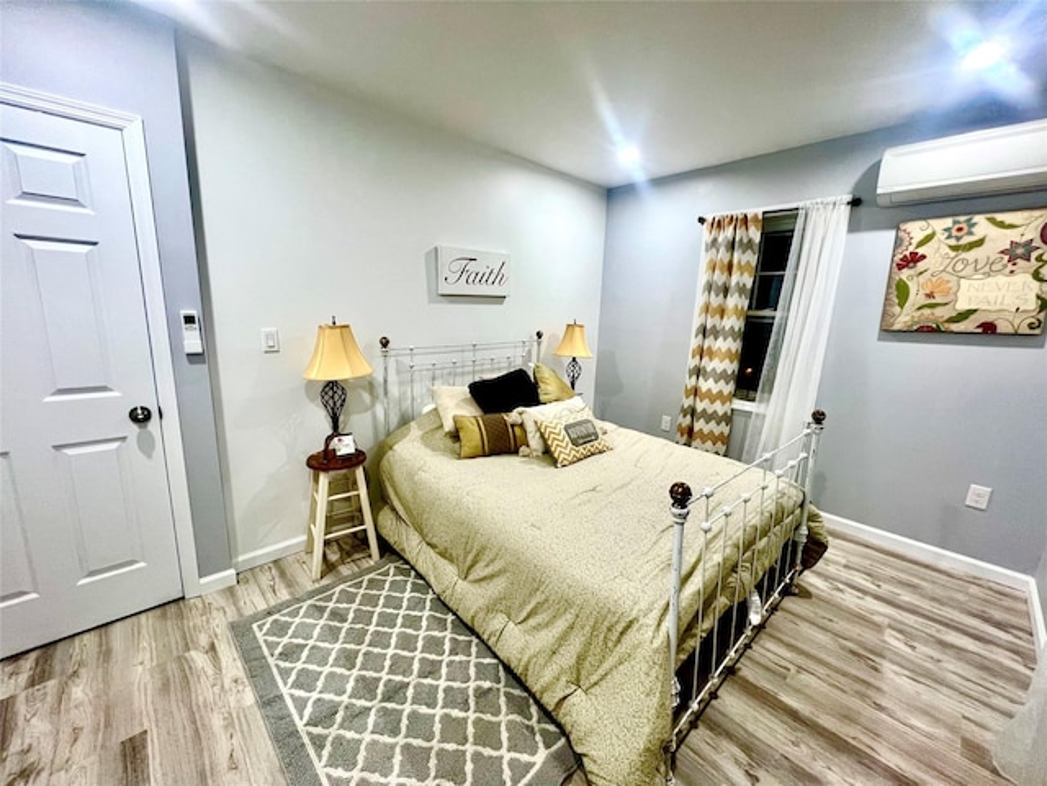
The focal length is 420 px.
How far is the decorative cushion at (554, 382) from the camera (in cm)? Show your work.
Opposite edges: (537, 391), (574, 392)
True size ≈ 26.1 cm
Size in the image = √((574 - 537)² + (392 - 391)²) = 37 px
Distance from the camera = focal length · true size / size in the image = 420 · 26.1 / 37 = 296.3 cm
